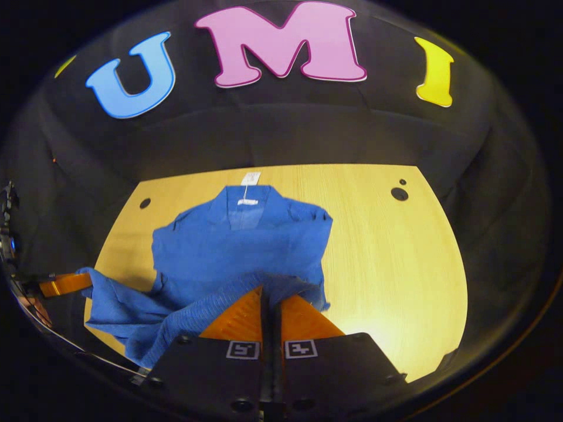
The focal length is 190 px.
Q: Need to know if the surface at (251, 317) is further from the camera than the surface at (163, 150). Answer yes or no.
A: No
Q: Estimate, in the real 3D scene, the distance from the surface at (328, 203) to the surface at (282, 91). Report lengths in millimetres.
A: Just about 342 millimeters.
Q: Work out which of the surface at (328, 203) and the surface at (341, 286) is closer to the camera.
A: Closer: the surface at (341, 286)
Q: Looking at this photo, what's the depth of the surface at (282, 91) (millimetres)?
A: Estimated at 363 millimeters.
